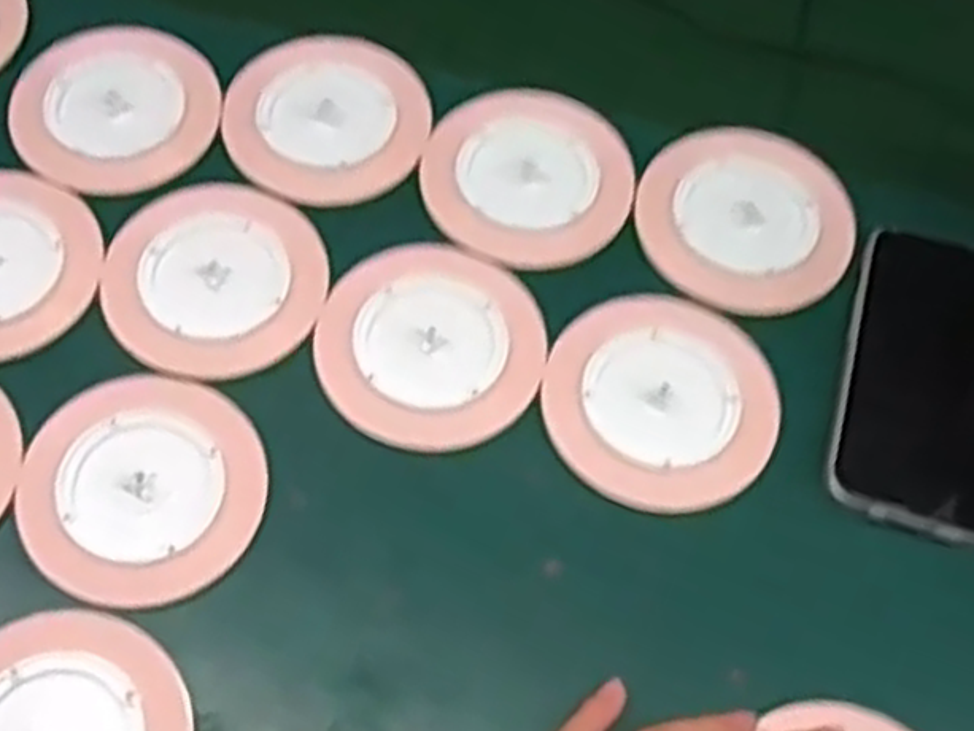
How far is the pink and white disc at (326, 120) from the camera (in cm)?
56.8
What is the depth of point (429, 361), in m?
0.507
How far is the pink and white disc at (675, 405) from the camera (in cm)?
49.8
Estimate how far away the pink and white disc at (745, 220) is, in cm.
53.8
